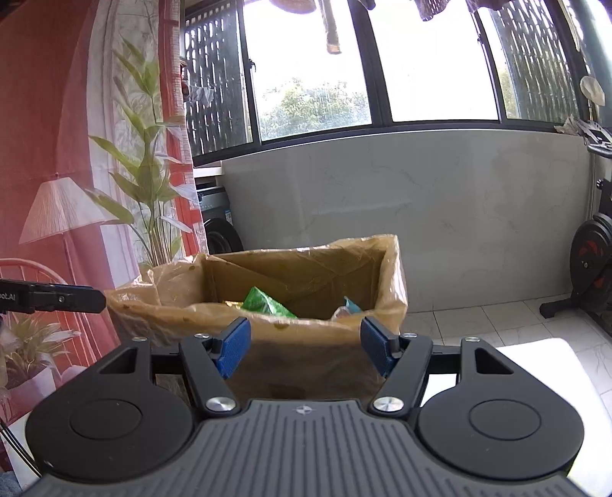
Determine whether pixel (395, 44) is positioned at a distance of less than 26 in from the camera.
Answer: No.
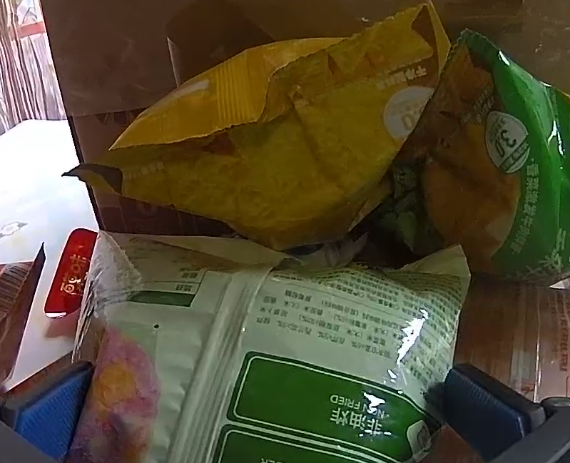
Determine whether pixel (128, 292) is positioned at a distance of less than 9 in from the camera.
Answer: Yes.
